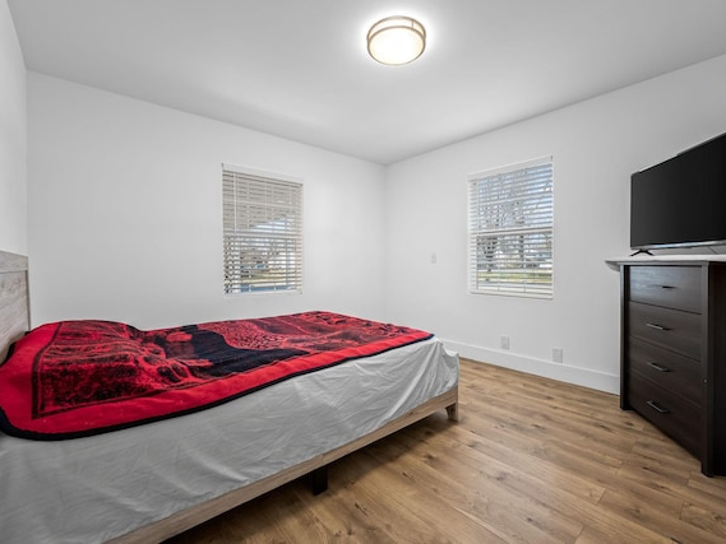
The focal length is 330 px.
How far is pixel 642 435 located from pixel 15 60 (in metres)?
4.66

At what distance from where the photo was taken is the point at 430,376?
2.17 metres

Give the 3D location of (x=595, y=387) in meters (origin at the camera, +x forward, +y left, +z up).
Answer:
(2.81, -2.04, -1.02)

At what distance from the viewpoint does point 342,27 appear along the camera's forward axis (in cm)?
200

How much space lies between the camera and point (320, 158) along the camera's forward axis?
4160 millimetres

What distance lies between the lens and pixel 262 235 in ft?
12.1

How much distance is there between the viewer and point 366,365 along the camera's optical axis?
186cm

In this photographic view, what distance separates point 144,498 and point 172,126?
306cm

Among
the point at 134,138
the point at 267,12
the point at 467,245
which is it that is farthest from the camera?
the point at 467,245

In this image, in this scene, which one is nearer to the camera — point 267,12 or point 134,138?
point 267,12

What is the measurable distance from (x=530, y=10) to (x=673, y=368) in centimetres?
227

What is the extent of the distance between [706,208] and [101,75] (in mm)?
4242

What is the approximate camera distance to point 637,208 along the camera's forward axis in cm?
243

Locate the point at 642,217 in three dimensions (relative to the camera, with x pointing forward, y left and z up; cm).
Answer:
(237, -208, 41)

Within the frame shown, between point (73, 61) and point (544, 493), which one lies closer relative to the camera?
point (544, 493)

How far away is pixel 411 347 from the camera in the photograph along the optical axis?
6.94 feet

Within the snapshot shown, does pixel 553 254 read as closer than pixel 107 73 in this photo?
No

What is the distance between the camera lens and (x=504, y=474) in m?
1.72

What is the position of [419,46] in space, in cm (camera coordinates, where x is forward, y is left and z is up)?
(206, -36, 142)

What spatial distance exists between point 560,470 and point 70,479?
6.95 feet

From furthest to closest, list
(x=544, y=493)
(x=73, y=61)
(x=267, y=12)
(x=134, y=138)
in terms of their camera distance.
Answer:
(x=134, y=138)
(x=73, y=61)
(x=267, y=12)
(x=544, y=493)

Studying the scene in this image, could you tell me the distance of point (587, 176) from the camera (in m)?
2.87

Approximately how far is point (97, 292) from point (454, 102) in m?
3.43
